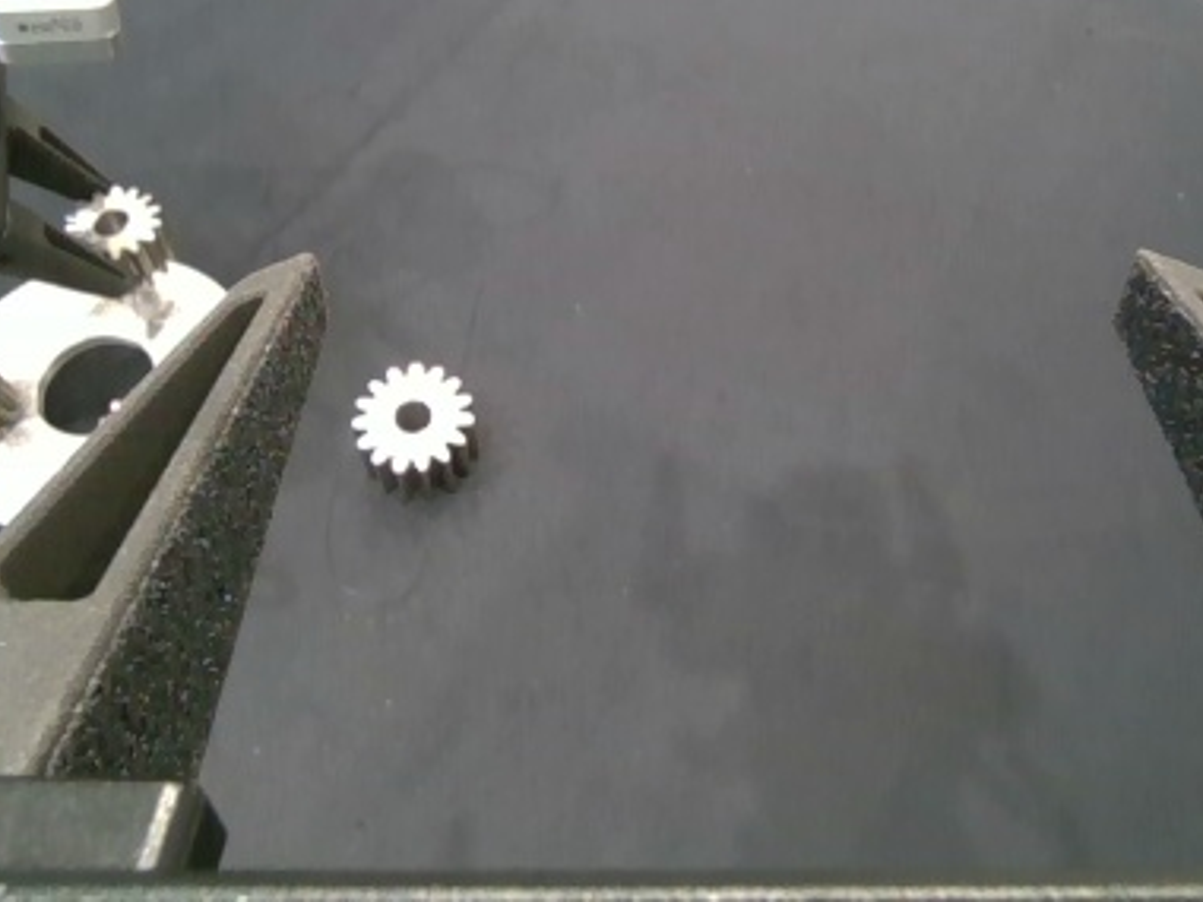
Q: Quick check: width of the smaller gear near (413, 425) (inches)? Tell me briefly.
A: The smaller gear near (413, 425) has a width of 1.9 inches.
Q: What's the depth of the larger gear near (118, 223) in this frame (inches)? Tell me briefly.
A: Seen from the camera, the larger gear near (118, 223) lies at a depth of 17.3 inches.
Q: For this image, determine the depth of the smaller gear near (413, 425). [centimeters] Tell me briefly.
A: The distance between the lens and the smaller gear near (413, 425) is 44.6 centimeters.
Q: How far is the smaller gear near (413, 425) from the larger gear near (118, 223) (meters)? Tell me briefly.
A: Straight-line distance, the smaller gear near (413, 425) to the larger gear near (118, 223): 0.153 meters.
